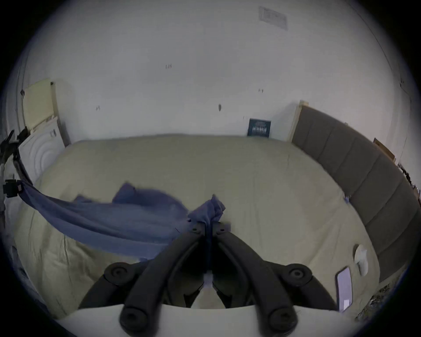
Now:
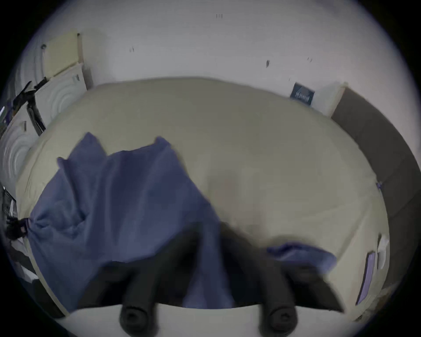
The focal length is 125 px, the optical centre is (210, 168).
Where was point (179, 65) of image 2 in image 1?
[141, 123]
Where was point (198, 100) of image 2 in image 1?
[154, 174]
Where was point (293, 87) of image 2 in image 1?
[248, 124]
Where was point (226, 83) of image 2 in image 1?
[183, 137]
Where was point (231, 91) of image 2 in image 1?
[185, 151]
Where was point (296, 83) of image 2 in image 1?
[251, 119]
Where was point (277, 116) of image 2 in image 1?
[224, 173]
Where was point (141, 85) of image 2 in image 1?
[110, 149]
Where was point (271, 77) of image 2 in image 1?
[226, 120]
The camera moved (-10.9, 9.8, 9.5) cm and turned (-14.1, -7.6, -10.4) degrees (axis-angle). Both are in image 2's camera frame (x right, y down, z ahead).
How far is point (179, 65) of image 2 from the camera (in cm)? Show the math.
Match in image 1: (141, 123)
Lens distortion: too large to triangulate
Estimated depth ≈ 63.0 cm
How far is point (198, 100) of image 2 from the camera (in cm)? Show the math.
Match in image 1: (154, 174)
Lens distortion: too large to triangulate
Estimated depth ≈ 37.6 cm
